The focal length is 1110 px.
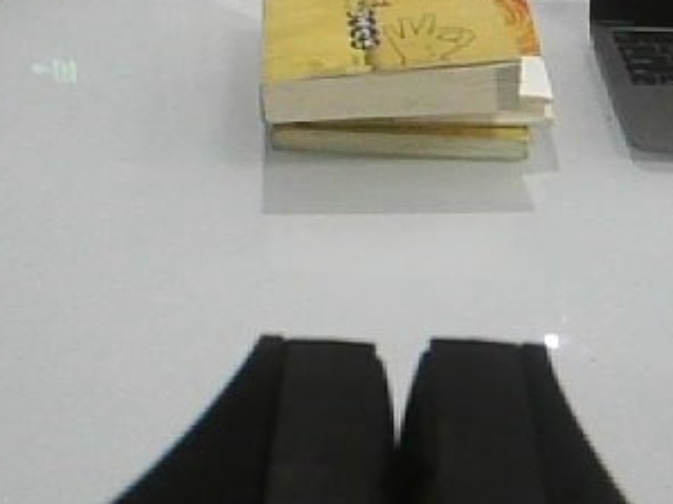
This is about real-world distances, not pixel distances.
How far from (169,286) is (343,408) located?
446 mm

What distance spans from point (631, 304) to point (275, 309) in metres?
0.167

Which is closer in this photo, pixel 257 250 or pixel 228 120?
pixel 257 250

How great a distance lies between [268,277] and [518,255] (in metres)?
0.126

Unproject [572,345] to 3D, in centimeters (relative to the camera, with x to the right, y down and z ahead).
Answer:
(10.5, 4.2, 49.4)

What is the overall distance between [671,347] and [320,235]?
0.188 meters

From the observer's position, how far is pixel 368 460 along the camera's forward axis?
3.70 inches

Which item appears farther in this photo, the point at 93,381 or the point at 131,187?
the point at 131,187

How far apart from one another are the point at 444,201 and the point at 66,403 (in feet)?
0.781

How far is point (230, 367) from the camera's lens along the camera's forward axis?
48.6 centimetres

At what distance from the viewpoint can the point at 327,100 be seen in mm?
608

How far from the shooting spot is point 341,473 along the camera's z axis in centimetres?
9.2

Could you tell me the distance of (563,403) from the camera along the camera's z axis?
0.103 meters

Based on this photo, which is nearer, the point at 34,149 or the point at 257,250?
the point at 257,250

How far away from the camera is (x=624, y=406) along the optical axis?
45.7 cm

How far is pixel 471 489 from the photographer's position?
0.290 ft

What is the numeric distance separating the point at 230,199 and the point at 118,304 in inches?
4.31

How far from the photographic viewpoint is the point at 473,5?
67.5cm

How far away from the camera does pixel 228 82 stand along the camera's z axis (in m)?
0.753

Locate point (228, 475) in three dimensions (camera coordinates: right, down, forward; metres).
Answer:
(-0.008, 0.018, 0.090)

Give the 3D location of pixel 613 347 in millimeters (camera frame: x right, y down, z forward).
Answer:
(123, 42, 491)

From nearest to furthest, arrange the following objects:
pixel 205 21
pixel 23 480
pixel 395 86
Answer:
pixel 23 480 < pixel 395 86 < pixel 205 21

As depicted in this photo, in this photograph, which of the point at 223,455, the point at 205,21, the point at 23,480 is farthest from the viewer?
the point at 205,21
